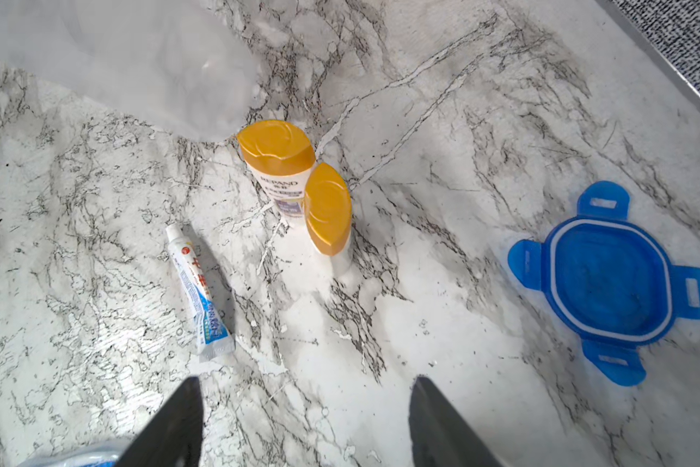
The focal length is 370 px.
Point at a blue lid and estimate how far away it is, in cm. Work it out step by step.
Pixel: (606, 274)
Opposite edges: (566, 323), (657, 243)
Span in the image = √((657 − 566)² + (323 − 243)²) = 121 px
True span ≈ 8.7 cm
Distance = focal length × true span ÷ span in the image = 370 × 8.7 ÷ 121 = 26.6 cm
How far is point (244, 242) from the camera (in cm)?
30.4
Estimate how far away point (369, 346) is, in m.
0.267
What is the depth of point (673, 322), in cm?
24.3
